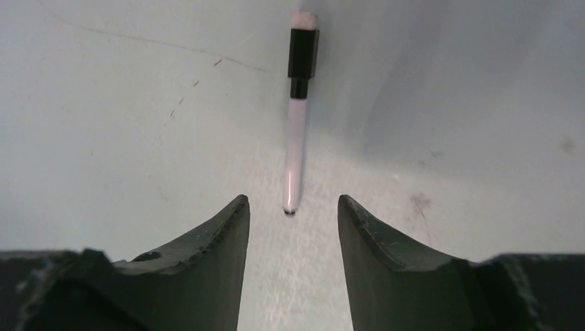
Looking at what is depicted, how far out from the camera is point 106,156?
0.211 m

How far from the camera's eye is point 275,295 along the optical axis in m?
0.219

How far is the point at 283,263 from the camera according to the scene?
8.11 inches

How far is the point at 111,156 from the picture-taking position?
0.210 m

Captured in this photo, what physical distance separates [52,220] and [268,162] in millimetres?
211

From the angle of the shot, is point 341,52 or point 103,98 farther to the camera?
point 103,98

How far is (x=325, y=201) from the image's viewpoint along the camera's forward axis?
0.591ft

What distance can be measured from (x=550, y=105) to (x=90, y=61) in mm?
254

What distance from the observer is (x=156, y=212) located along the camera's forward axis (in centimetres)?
21.8

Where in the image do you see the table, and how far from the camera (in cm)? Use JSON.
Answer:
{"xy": [104, 103], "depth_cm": 19.4}

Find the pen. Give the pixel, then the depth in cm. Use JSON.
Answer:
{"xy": [296, 138], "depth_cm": 16.9}

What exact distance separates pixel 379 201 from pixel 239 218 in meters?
0.088

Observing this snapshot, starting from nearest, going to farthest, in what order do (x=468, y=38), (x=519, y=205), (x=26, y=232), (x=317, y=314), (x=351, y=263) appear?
(x=351, y=263) < (x=468, y=38) < (x=519, y=205) < (x=317, y=314) < (x=26, y=232)

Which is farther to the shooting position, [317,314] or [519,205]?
[317,314]

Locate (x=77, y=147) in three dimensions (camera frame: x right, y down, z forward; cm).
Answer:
(-15.9, -1.3, 21.4)

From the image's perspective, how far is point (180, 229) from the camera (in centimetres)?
21.9

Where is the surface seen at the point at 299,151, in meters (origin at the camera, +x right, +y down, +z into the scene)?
(0.003, -0.008, 0.172)

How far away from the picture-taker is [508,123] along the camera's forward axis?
140 millimetres
